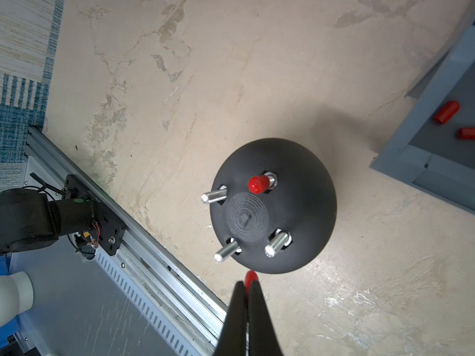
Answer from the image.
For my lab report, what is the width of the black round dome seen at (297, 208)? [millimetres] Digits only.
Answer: 87
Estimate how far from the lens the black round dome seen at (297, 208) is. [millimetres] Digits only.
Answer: 147
